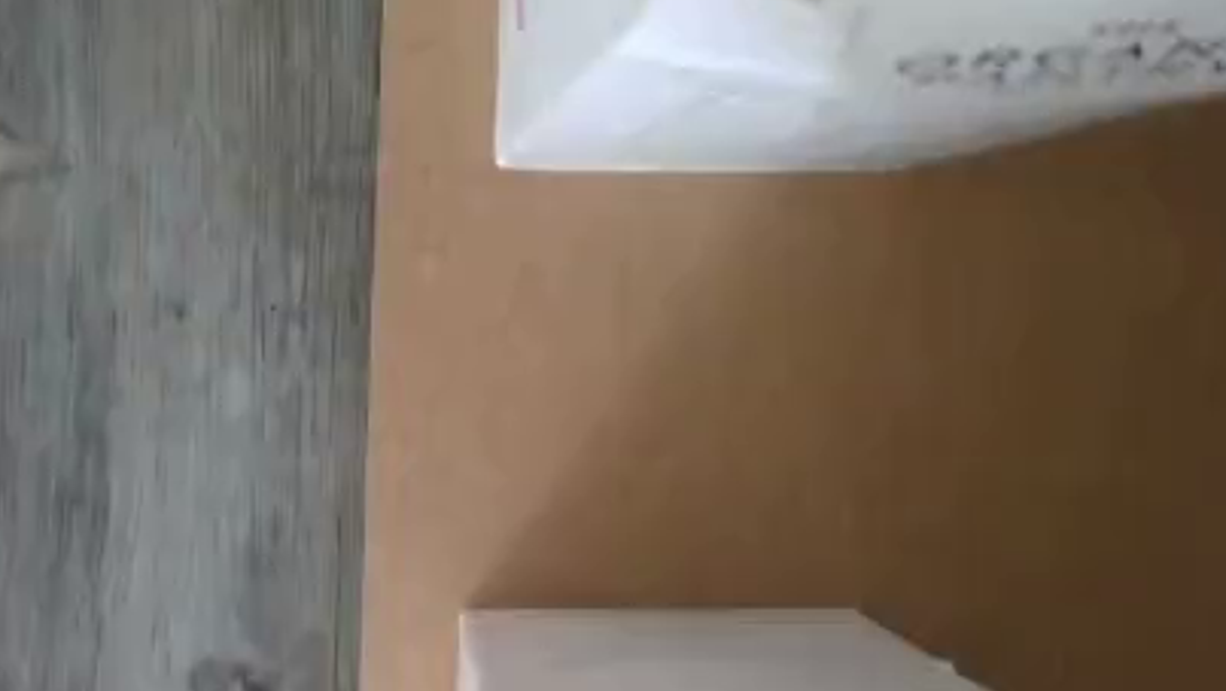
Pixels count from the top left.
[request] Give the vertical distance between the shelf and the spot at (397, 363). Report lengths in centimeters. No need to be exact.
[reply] ~0 cm.
